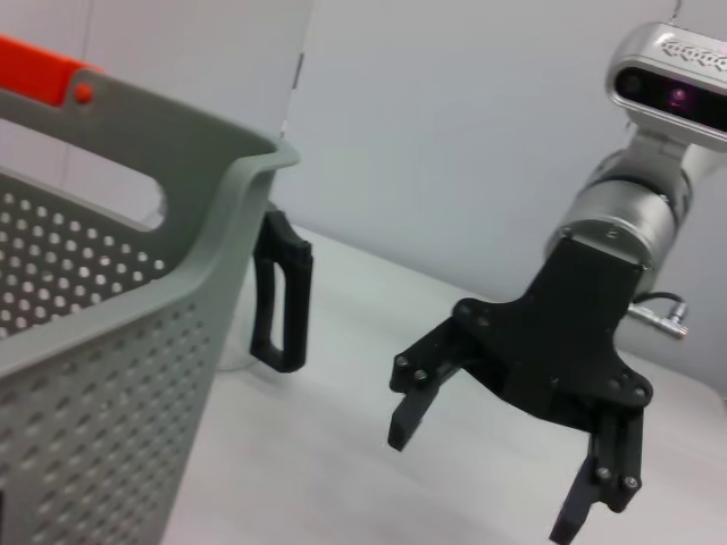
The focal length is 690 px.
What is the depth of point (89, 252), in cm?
33.9
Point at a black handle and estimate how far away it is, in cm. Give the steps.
Pixel: (281, 246)
Endpoints: (278, 371), (285, 217)
Size in the image = √((285 - 278)² + (371 - 217)²) = 154 px
True size ≈ 10.4 cm
Distance = focal length · true size / size in the image = 690 · 10.4 / 154 = 46.6 cm
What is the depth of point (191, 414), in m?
0.276
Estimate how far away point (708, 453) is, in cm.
60.2
